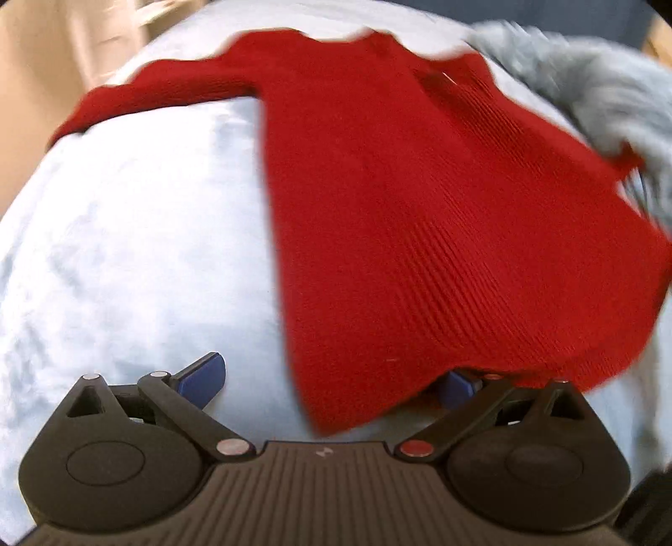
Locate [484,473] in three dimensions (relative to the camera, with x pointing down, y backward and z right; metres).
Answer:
(0.039, -0.047, 0.031)

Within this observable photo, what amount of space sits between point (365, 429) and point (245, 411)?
0.190ft

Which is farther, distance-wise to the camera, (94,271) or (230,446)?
(94,271)

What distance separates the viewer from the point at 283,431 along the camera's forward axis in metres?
0.14

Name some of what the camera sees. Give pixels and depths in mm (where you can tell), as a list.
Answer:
- pale blue bed [126, 261]: 169 mm
- small red knit sweater dress [420, 219]

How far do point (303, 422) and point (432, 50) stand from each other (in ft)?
2.29

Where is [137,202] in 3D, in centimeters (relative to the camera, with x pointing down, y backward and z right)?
(-5.6, -19.4, -14.0)

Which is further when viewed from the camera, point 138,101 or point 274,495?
point 138,101

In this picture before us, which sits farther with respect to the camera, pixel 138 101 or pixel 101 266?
pixel 138 101

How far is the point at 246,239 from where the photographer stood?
0.19 m

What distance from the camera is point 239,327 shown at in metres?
0.16

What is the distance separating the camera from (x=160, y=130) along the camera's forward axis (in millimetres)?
239

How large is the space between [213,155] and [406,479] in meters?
0.25

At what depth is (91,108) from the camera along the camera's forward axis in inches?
9.56

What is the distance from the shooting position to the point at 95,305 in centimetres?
15.1

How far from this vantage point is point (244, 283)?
6.83 inches

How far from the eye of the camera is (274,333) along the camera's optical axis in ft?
0.53

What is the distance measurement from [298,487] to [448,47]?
2.745 ft
